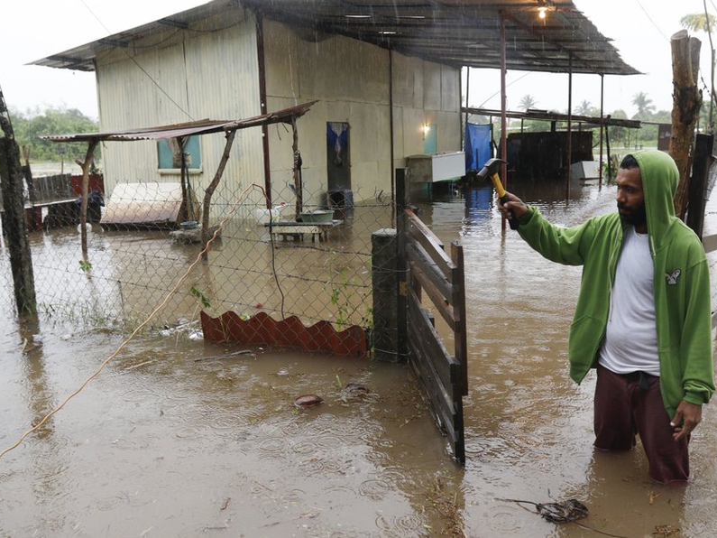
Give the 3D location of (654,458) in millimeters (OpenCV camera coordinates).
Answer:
(1333, 851, 2742)

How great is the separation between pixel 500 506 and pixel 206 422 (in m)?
1.79

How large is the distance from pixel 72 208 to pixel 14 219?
1084 cm

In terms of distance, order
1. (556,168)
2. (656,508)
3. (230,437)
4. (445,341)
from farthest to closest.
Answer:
(556,168), (445,341), (230,437), (656,508)

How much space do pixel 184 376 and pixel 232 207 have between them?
9.20 m

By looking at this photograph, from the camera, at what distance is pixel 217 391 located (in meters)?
4.10

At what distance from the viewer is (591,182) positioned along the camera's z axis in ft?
79.1

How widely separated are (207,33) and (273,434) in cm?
1200

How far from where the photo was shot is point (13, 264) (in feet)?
18.8

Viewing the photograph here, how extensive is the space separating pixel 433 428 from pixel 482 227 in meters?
9.09

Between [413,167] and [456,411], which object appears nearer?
[456,411]

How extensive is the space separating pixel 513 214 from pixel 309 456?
1609 mm

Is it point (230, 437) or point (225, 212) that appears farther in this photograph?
point (225, 212)

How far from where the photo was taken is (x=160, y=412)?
12.6ft

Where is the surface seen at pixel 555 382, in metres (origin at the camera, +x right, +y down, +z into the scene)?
(1.34, 0.77, 4.18)

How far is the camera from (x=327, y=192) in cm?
1485

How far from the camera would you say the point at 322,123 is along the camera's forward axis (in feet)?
48.9

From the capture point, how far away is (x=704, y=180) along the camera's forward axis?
12.8 feet

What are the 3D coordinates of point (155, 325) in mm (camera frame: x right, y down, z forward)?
(-1868, 520, 5726)

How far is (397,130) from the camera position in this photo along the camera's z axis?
18164 millimetres

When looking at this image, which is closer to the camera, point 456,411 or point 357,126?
point 456,411

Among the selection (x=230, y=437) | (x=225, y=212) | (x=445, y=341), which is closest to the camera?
(x=230, y=437)

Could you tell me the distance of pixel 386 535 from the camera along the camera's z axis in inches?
99.8
